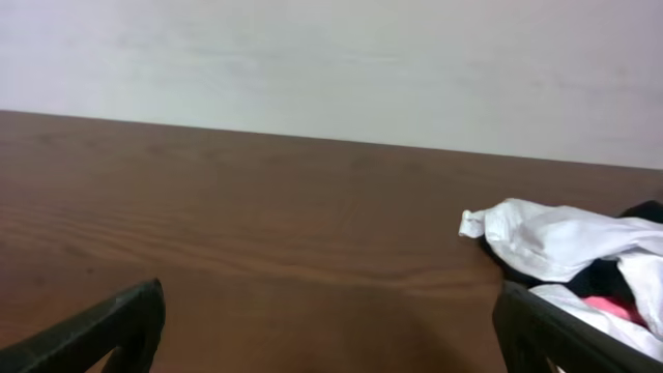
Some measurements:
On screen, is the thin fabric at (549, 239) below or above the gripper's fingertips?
above
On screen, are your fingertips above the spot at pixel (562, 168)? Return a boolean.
false
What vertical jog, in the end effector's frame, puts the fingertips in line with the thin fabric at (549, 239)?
down by 9.7 cm
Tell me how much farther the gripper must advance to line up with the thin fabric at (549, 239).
18.1 cm
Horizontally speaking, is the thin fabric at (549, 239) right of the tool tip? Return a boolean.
true
